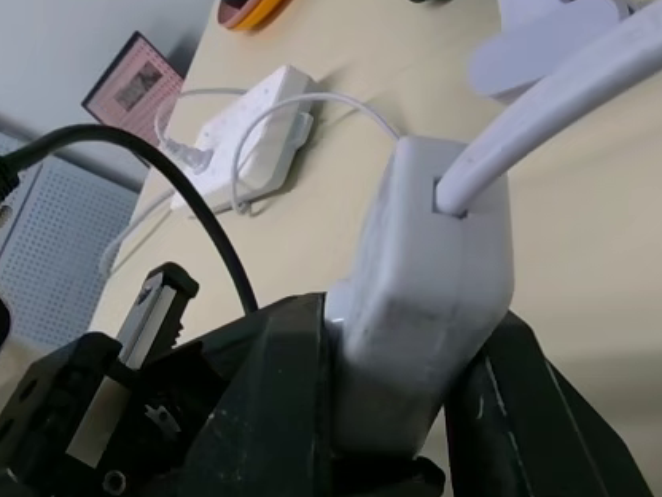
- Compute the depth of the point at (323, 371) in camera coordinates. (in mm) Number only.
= 69
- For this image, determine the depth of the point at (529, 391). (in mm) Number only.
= 68
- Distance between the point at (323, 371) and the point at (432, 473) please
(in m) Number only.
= 0.027
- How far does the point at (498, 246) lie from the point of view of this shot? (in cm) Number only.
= 7.1
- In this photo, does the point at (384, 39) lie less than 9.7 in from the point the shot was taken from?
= no
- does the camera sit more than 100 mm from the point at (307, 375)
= no
